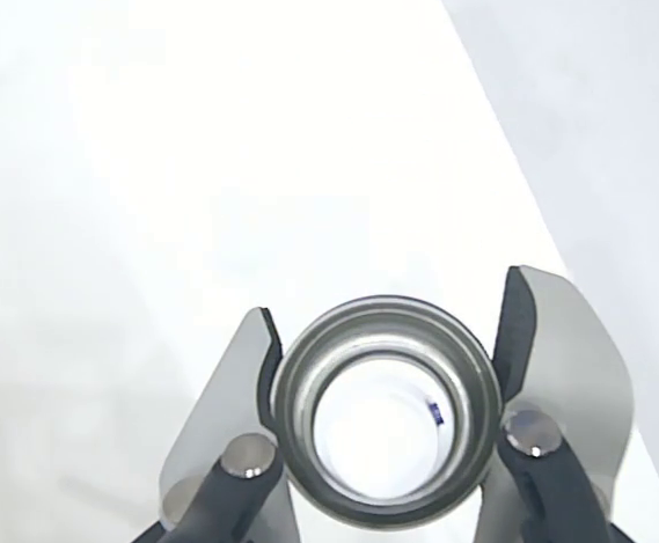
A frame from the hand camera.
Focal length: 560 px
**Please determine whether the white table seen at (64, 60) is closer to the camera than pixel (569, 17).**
yes

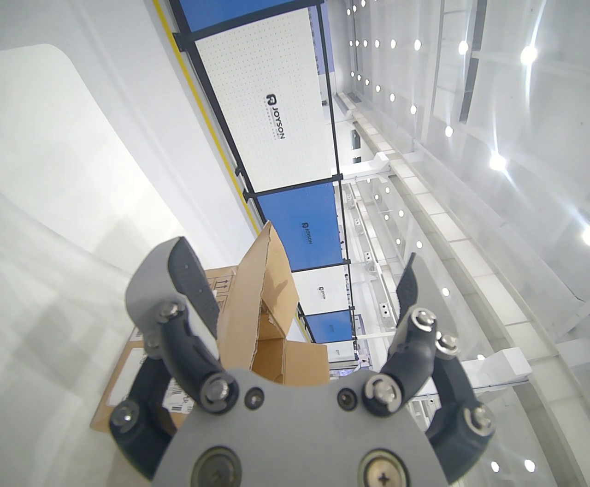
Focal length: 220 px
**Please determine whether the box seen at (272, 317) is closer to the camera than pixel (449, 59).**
yes

